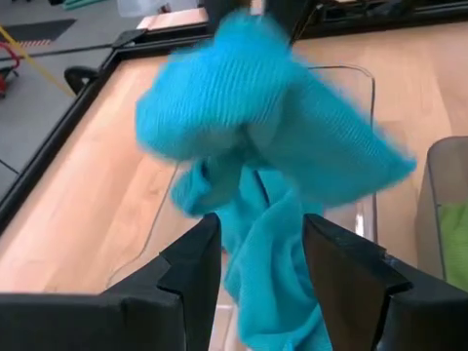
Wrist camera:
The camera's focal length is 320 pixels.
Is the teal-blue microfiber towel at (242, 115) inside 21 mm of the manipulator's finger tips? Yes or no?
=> no
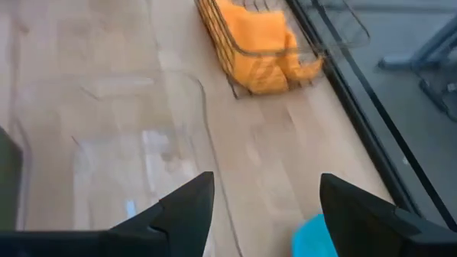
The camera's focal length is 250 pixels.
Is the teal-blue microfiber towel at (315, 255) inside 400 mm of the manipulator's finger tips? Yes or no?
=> yes
